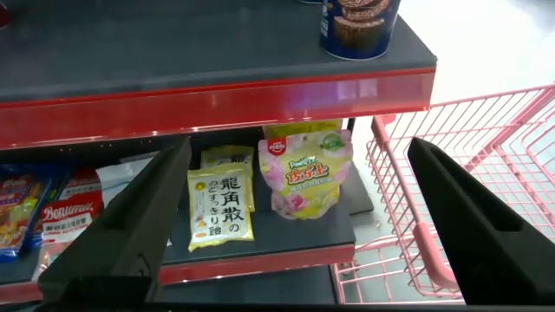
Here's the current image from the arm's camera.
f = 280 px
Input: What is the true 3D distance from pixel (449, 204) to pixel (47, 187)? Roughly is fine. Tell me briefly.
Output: ~79cm
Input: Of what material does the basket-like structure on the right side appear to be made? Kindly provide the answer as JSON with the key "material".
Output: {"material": "coated metal wire"}
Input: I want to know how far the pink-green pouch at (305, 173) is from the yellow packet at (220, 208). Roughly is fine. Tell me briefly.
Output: Roughly 21cm in a straight line.
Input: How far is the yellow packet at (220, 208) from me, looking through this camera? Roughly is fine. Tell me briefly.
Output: Depth: 61cm.
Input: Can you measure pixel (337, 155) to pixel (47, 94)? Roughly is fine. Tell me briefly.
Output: Best guess: 42cm.
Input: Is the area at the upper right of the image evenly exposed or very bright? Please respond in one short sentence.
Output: The area at the upper right is very bright and appears overexposed.
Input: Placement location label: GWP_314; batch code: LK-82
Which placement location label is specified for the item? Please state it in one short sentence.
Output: The specified placement location label is GWP_314.
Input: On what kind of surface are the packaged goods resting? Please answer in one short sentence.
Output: The packaged goods are resting on dark shelves with red front edges.
